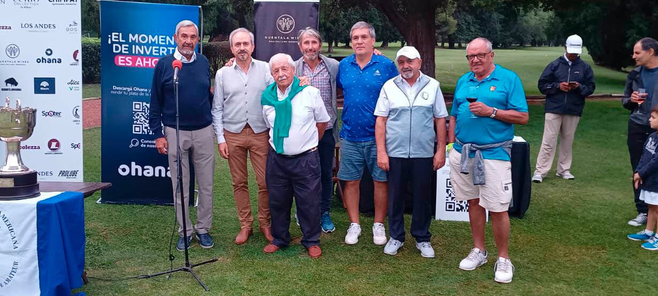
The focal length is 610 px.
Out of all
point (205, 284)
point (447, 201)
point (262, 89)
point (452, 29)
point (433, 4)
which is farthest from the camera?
point (452, 29)

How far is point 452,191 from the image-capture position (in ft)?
18.7

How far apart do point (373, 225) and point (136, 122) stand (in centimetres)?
254

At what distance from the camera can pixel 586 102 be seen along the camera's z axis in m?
16.1

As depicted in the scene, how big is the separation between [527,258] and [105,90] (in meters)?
4.14

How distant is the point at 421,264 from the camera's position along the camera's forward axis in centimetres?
458

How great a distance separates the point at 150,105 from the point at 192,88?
366mm

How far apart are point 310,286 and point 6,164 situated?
2035mm

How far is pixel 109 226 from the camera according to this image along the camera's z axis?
5.33 meters

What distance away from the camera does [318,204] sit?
4.69 meters

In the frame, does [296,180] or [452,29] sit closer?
[296,180]

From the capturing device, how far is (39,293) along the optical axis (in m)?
3.48

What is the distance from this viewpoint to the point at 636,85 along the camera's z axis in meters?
5.44

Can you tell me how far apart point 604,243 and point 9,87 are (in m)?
5.44

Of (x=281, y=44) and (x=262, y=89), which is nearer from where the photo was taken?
(x=262, y=89)

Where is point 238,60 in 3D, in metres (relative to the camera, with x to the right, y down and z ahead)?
(-0.70, -0.68, 4.71)

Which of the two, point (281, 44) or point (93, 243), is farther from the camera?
point (281, 44)

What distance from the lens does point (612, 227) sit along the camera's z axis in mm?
5666

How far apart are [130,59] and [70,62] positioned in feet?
1.82

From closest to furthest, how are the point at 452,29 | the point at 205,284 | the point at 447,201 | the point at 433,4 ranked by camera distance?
the point at 205,284, the point at 447,201, the point at 433,4, the point at 452,29

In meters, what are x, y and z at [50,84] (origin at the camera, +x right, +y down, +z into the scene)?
(-2.66, -0.61, 5.68)

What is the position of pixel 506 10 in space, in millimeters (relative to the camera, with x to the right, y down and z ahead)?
(4826, -3729, 16966)

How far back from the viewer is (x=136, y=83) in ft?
19.3
